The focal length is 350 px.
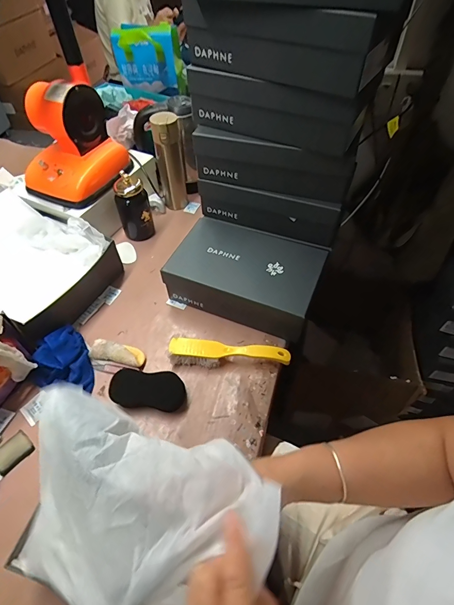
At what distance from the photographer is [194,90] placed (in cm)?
61.5

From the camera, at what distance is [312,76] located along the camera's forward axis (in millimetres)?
503

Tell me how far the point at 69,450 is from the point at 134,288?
0.49m

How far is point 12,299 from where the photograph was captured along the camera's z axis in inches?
29.01

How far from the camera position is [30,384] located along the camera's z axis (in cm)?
64.5

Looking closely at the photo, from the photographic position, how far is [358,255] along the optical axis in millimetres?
1081

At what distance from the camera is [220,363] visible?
0.68 metres

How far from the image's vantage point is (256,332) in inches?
27.88

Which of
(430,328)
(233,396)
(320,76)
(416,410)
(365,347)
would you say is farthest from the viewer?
(365,347)

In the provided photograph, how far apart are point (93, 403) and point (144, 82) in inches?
43.11

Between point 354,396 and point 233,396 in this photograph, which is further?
point 354,396

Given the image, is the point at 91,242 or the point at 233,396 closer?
the point at 233,396

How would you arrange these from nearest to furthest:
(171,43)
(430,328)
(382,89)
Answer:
(382,89) < (430,328) < (171,43)

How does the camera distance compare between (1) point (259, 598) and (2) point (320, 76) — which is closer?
(1) point (259, 598)

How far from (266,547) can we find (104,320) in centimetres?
58.0

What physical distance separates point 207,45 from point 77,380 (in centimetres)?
61.2

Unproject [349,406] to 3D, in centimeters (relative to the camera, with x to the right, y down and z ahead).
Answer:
(38.7, 33.0, 109.9)

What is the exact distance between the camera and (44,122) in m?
0.75

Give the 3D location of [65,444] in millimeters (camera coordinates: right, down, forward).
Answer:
(-163, 144, 350)

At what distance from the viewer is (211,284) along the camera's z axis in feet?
2.19

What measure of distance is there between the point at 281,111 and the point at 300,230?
22.7cm

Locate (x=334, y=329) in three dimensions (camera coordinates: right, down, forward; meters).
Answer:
(0.428, 0.108, 1.386)

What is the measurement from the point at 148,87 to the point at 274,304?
911mm
